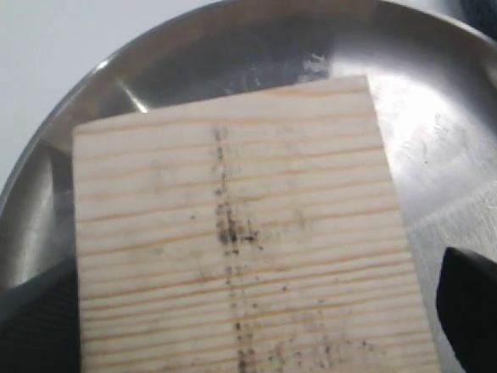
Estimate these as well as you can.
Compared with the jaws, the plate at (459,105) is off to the right.
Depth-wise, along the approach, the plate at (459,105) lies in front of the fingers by 9cm.
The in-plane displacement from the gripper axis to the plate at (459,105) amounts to 8cm right and 4cm up.
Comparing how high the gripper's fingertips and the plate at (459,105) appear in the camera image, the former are lower.
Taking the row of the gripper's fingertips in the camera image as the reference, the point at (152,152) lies above it.
